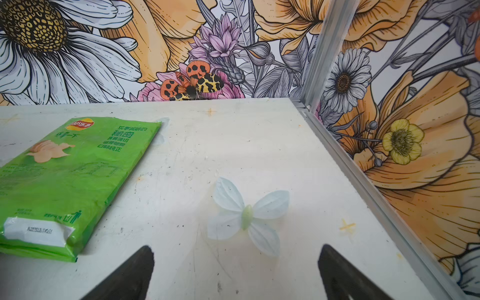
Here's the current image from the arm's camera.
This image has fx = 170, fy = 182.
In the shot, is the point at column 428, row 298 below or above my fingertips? Below
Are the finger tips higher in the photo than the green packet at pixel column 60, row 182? No
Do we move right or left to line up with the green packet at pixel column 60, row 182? Left
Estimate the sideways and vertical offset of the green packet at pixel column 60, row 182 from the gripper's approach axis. Left by 8.2 in, then down by 1.1 in
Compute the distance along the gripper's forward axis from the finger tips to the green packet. About 4.4 in
